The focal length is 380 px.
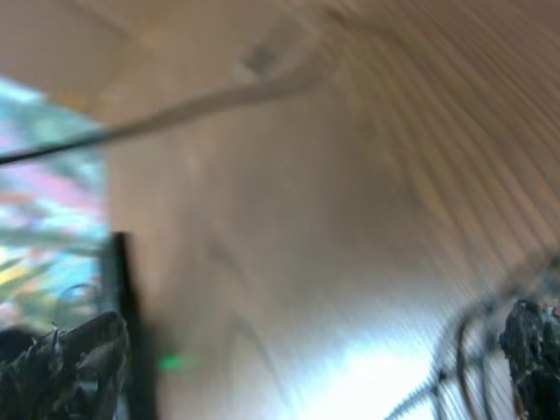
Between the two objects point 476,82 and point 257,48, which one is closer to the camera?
point 476,82

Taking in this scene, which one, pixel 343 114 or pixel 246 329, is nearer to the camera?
pixel 343 114

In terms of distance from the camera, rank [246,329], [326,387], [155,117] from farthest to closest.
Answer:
[155,117], [246,329], [326,387]

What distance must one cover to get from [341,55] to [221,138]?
0.18 metres

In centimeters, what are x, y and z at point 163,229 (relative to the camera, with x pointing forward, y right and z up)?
(52.1, -15.5, -2.6)

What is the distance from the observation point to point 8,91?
750mm

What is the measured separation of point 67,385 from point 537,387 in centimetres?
9.4

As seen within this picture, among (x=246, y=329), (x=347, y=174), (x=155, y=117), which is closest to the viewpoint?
(x=347, y=174)

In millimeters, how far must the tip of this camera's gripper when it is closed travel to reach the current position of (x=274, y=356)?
262

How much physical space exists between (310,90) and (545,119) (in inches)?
8.55

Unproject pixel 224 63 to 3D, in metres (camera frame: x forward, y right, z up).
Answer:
(0.514, -0.074, 0.198)

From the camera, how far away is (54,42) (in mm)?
702

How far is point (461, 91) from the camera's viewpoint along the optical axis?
27.1 centimetres

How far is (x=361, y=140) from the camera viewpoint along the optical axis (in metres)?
0.33

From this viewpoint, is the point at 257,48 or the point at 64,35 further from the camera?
the point at 64,35

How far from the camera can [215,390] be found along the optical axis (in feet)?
1.25

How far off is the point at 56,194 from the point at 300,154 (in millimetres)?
837

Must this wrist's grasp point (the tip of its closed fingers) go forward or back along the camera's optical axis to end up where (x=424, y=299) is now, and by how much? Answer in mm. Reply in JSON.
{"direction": "forward", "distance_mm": 161}

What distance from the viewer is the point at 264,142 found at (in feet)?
1.36

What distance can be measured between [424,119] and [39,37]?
27.93 inches

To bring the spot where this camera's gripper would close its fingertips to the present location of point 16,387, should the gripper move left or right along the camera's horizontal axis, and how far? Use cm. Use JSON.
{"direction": "left", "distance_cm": 5.0}

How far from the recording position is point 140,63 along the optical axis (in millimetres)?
722

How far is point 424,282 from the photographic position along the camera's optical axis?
0.26 m

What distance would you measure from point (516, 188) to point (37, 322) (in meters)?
1.59

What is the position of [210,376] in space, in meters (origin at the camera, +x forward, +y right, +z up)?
(0.390, -0.070, -0.169)

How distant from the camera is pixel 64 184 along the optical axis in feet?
3.16

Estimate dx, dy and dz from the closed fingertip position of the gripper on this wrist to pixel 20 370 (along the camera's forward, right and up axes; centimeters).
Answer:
(-2.4, -5.3, 0.6)
